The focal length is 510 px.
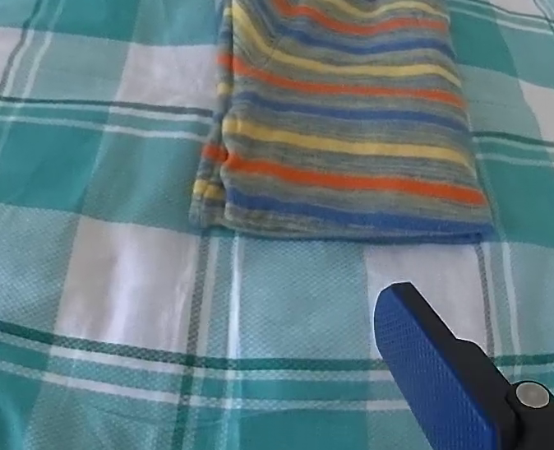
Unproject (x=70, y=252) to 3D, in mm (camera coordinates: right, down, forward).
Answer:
(-117, 18, 273)

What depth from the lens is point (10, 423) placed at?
220 millimetres

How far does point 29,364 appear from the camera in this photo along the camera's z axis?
0.239m

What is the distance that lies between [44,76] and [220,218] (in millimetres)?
178

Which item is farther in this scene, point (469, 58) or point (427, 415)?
point (469, 58)

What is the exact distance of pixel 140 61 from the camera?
1.173 ft

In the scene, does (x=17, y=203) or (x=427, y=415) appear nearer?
(x=427, y=415)

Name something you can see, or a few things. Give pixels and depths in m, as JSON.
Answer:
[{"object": "striped garment", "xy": [341, 109], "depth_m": 0.328}, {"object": "teal-and-white checked bedspread", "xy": [45, 104], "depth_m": 0.322}]

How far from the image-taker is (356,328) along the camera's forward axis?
0.275m

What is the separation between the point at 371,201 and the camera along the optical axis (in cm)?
30.0

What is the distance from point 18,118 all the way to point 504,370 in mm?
358

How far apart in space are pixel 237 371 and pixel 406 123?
187 mm

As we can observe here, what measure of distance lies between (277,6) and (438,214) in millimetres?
206

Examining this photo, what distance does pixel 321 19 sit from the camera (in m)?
0.373

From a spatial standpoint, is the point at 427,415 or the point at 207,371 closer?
the point at 427,415

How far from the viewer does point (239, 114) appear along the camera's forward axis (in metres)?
0.308

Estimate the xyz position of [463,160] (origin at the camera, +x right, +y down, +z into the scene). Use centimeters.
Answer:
(12.4, -3.7, 31.7)

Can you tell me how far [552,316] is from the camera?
0.295 m
